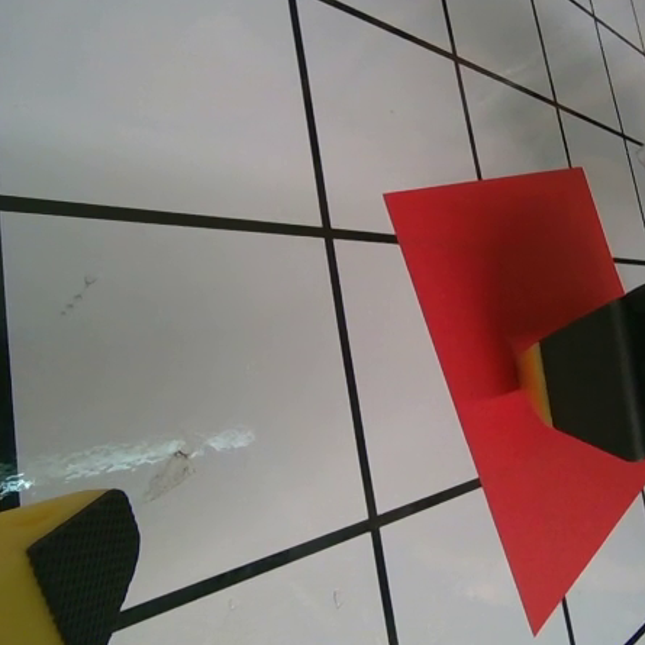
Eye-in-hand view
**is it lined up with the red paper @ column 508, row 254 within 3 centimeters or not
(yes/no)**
No.

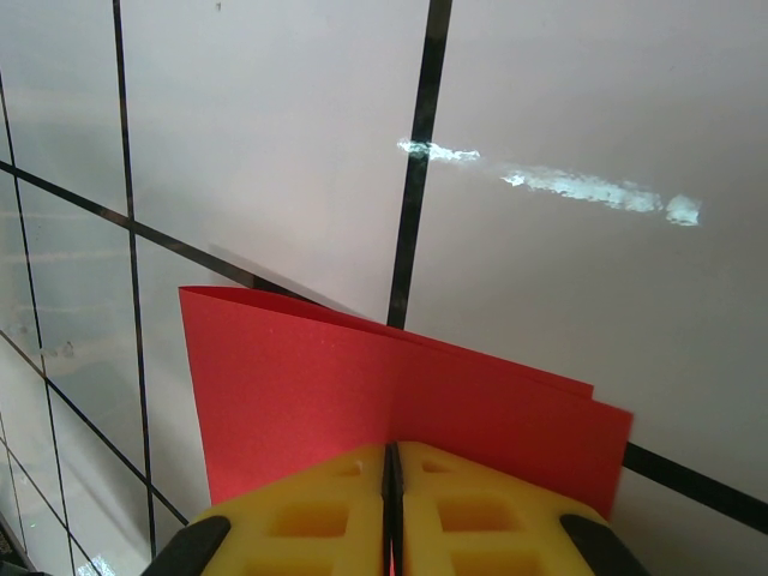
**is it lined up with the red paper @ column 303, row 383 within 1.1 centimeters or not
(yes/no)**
No.

